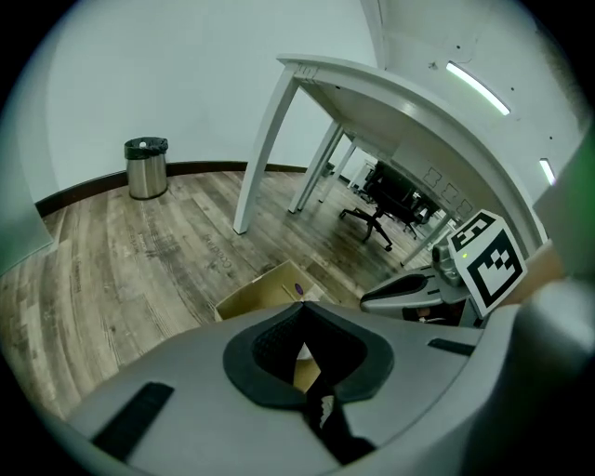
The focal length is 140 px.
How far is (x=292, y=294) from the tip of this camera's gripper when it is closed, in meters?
0.459

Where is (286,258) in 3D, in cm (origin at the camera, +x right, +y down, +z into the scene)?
(-7.1, 12.5, 70.1)

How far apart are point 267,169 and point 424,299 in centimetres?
174.4

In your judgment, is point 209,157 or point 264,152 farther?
point 209,157

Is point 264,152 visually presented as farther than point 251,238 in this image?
No

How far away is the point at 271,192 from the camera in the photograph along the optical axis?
3.849 ft

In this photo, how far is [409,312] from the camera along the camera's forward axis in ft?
0.390

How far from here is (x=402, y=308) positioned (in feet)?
0.404

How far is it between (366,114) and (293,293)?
0.816 meters

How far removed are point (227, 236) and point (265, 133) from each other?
480mm

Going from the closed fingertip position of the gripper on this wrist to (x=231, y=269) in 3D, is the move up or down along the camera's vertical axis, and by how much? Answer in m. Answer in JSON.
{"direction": "down", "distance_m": 0.087}

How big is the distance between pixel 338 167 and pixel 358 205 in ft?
3.266

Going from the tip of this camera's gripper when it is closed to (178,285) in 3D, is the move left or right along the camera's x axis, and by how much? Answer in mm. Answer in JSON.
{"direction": "left", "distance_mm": 424}

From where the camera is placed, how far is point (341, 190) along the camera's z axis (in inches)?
98.22

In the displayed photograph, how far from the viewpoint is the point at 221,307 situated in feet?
0.950

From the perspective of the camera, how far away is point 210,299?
40.1cm

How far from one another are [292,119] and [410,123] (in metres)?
1.343

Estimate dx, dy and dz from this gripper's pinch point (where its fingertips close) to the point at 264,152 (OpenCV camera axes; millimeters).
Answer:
(-138, -346, 343)

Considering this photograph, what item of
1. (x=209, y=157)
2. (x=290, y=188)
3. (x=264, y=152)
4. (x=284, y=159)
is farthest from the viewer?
(x=284, y=159)

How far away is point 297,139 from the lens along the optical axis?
154.7cm

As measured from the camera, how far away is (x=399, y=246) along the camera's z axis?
1.695 m

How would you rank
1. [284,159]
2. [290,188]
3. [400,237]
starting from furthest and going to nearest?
[400,237] > [284,159] > [290,188]

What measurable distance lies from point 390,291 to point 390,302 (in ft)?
0.191

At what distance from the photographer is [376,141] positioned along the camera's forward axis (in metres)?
0.632

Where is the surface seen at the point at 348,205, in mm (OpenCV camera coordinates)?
(669, -403, 1904)

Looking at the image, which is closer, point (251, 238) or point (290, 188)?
point (251, 238)

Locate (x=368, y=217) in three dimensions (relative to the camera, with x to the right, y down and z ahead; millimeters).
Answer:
(721, -184, 1401)
